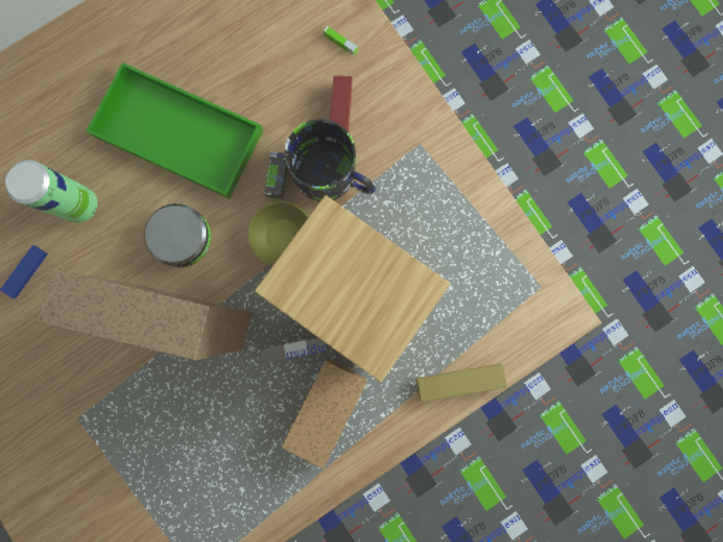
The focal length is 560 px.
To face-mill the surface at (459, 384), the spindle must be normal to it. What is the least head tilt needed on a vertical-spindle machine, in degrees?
0°
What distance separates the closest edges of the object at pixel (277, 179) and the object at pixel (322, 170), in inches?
0.3 in
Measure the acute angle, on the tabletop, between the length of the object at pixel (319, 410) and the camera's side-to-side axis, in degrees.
63°
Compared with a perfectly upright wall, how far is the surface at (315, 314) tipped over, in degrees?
90°
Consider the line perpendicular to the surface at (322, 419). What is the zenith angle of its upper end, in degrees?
0°
